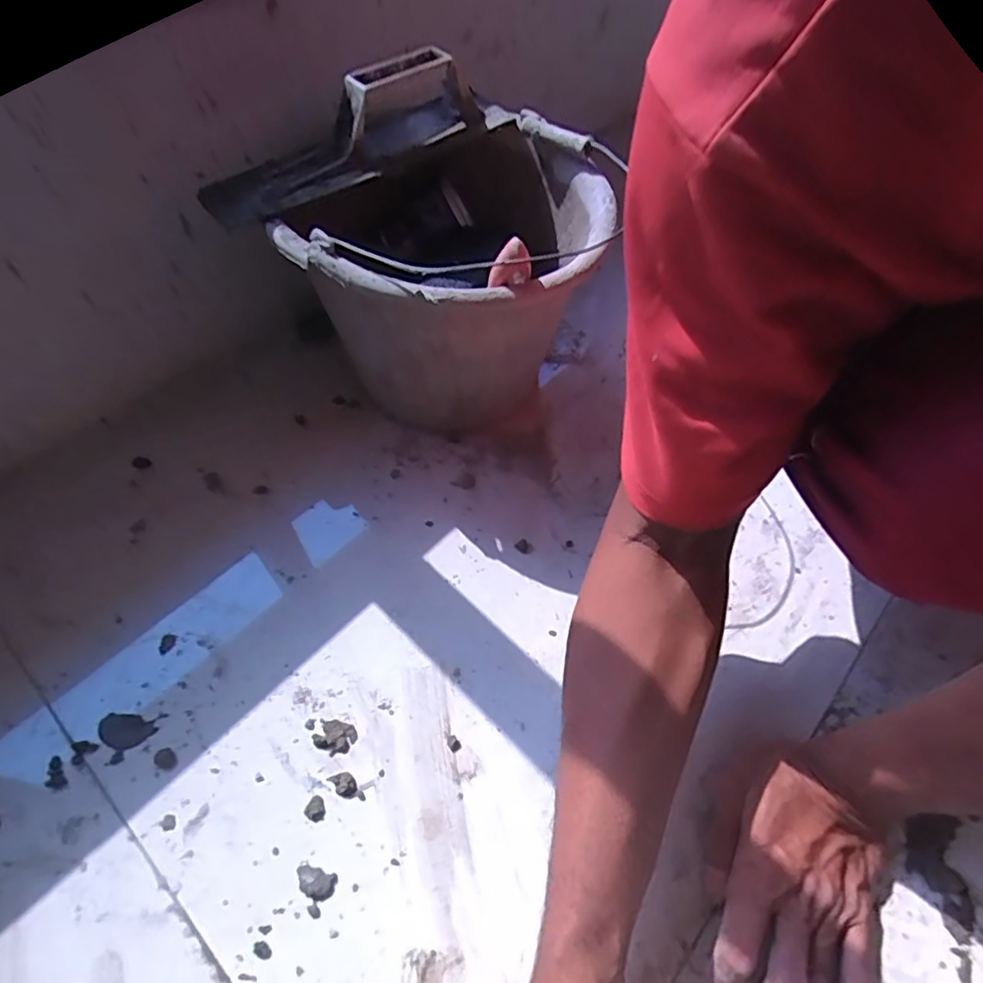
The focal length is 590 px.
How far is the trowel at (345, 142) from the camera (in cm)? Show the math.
Edge pixels: (202, 205), (459, 76)
True span ~ 23.5 cm
Apparent span = sqrt((459 - 202)**2 + (205 - 76)**2) = 288 px
Distance = focal length * true span / apparent span = 590 * 23.5 / 288 = 48.1 cm
